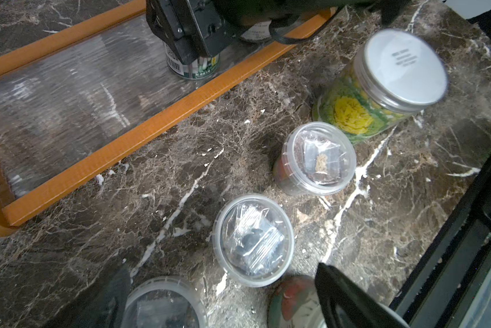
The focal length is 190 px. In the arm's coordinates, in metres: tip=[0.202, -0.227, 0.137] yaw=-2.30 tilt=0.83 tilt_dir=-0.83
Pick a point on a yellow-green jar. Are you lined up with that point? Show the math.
Yellow-green jar: pixel (385, 83)
Going straight down, the gripper lands at: (215, 261)
Gap right in the picture ≈ 0.152 m
Gap up in the picture ≈ 0.140 m
Picture right, in the arm's axes = (cos(yaw), sin(yaw)) = (cos(-2.30), sin(-2.30)) = (-0.666, -0.746)
Picture up, in the arm's axes = (-sin(yaw), cos(yaw)) = (0.746, -0.666)
Move = gap right · picture right + gap up · picture up = 0.152 · (-0.666, -0.746) + 0.140 · (0.746, -0.666) = (0.003, -0.207) m
New position = tip + move = (0.202, -0.227) + (0.003, -0.207) = (0.205, -0.434) m
Distance to move = √(0.003² + (-0.207)²) = 0.207 m
Lined up (within 0.02 m)? 0.207 ≥ 0.02, so no
